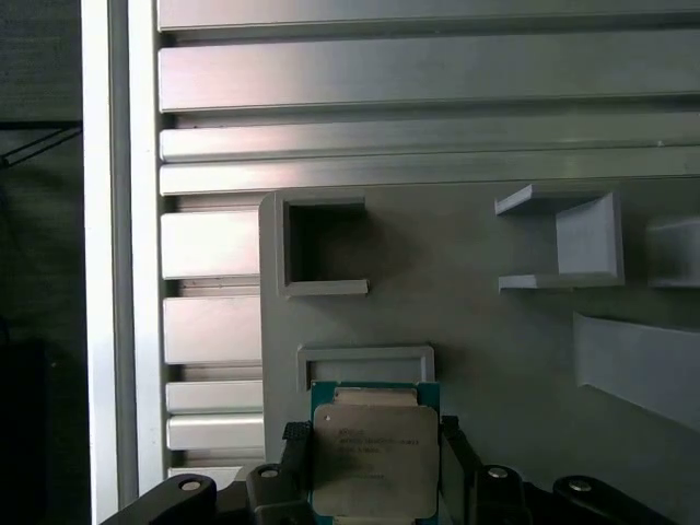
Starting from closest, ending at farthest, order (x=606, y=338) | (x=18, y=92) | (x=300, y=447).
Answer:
(x=300, y=447), (x=606, y=338), (x=18, y=92)

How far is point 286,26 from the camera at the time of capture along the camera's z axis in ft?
0.680

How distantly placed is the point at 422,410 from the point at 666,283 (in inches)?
5.07

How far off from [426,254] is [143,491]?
17.2 centimetres

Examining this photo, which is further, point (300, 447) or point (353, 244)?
point (353, 244)

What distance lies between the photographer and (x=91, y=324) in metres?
0.204

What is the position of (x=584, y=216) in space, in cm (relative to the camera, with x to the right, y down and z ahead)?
(9.5, -2.1, 17.4)

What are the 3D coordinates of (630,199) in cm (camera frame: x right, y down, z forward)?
(13.0, -3.1, 19.8)

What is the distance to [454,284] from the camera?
19.6cm

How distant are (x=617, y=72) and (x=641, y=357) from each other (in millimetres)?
137

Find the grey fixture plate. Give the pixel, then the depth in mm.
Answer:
(470,317), 196 mm

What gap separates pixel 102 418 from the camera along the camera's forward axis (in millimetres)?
203

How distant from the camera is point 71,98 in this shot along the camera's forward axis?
3.581 ft

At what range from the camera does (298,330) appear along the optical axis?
19.6cm

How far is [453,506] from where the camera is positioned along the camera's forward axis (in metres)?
0.125

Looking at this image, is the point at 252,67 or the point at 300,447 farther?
the point at 252,67

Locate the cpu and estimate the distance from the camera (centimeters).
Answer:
(374, 465), 14.1 centimeters

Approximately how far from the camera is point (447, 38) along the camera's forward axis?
0.676 ft

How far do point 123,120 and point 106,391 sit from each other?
0.130 meters
